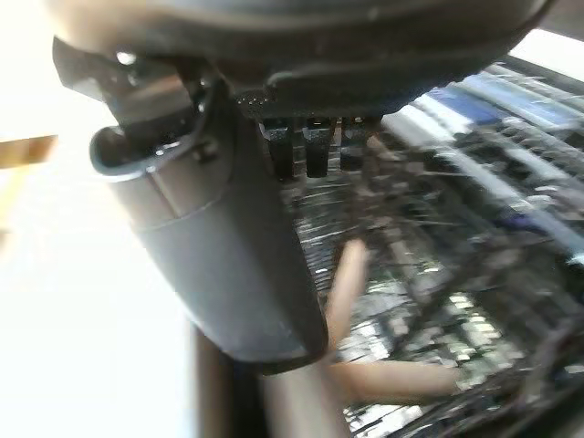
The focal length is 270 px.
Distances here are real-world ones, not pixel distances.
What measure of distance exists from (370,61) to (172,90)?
4.0 cm

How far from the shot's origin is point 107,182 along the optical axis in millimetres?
57

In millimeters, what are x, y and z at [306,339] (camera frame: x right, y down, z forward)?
(5, 39, 95)

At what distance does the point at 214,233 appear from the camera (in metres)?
0.065

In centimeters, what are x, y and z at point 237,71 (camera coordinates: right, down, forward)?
(-1.1, -3.1, 5.5)

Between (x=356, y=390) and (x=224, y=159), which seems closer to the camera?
(x=224, y=159)

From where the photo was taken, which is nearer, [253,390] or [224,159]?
[224,159]

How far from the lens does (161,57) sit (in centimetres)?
5.1

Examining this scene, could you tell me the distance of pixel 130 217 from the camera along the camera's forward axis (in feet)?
0.210

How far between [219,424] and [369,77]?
5.57 inches

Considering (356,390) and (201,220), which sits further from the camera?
(356,390)

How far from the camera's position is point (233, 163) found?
0.063 meters

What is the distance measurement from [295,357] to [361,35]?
9.4 cm

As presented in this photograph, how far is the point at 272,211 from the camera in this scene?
0.076 m

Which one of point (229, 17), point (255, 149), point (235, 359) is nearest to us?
point (229, 17)

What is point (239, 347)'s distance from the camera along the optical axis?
91mm

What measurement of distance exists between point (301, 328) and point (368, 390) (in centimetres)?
7.0

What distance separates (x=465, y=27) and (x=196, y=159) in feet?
0.184

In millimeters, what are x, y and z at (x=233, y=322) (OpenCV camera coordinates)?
(-18, 29, 83)

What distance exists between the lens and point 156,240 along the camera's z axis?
6.7cm

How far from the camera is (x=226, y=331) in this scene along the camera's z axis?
0.086 meters

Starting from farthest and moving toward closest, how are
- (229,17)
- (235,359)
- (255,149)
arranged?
(235,359)
(255,149)
(229,17)

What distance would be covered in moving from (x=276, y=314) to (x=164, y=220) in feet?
0.141
